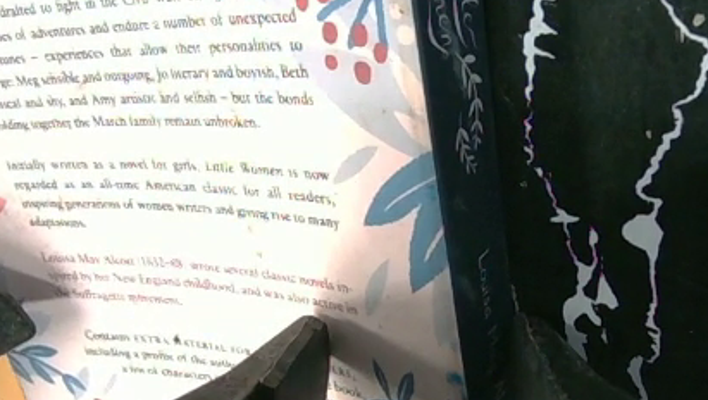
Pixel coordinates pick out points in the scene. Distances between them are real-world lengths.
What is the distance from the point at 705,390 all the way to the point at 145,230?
0.116 m

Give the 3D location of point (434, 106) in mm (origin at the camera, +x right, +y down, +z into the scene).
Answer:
(13, -15, 120)

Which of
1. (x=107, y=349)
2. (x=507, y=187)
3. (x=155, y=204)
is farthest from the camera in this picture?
(x=107, y=349)

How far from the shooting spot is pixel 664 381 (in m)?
0.130

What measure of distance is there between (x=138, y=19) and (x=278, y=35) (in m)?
0.030

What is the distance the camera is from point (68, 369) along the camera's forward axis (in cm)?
19.6

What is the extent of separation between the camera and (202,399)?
100 mm

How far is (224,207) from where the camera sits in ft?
0.496

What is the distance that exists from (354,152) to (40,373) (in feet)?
0.395

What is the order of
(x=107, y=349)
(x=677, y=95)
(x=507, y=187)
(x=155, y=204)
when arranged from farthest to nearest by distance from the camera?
(x=107, y=349) → (x=155, y=204) → (x=507, y=187) → (x=677, y=95)

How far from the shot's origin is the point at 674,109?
0.110 m

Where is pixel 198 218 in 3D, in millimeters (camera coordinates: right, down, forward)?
(-31, 4, 156)

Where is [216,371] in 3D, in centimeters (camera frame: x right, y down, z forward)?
(-3.1, 3.9, 17.3)

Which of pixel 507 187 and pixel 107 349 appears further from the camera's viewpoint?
pixel 107 349

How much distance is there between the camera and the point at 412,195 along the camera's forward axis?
12.7 cm

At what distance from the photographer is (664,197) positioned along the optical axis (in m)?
0.117

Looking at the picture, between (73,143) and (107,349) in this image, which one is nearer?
(73,143)

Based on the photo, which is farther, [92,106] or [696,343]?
[92,106]

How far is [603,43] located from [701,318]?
49 millimetres

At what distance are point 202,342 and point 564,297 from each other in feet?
0.268

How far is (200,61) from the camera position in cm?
13.9

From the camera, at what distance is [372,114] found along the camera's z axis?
4.92 inches

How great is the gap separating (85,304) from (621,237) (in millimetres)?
125
